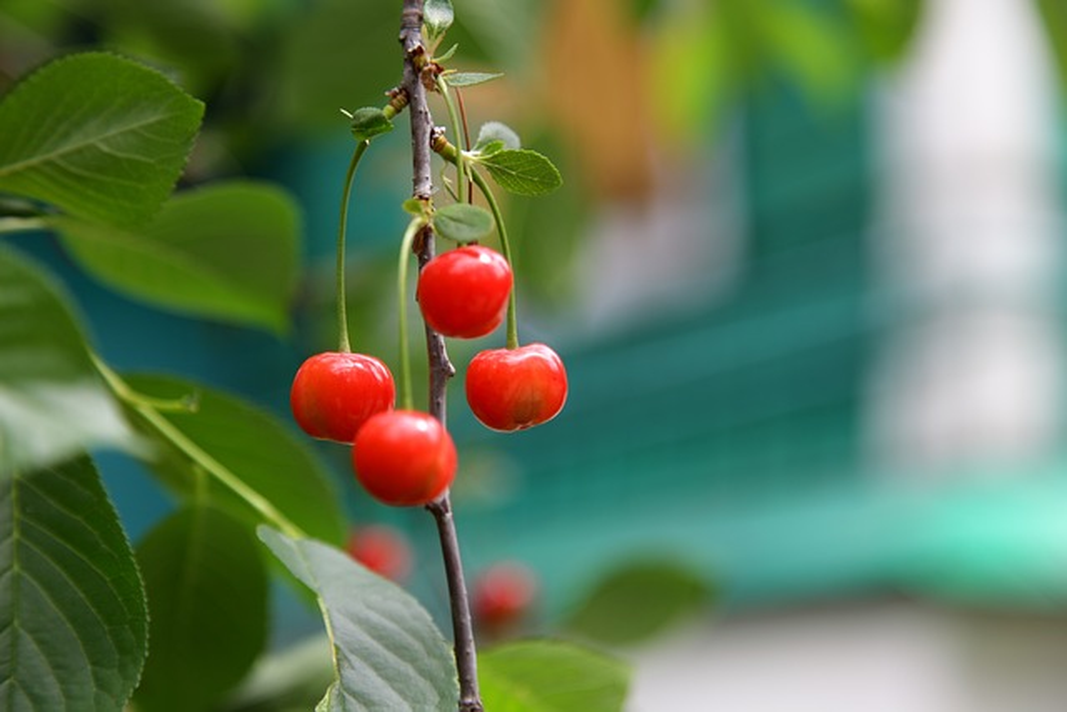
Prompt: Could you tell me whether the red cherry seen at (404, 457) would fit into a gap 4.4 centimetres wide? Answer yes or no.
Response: yes

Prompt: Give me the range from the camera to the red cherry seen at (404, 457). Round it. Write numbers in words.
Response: thirty-eight centimetres

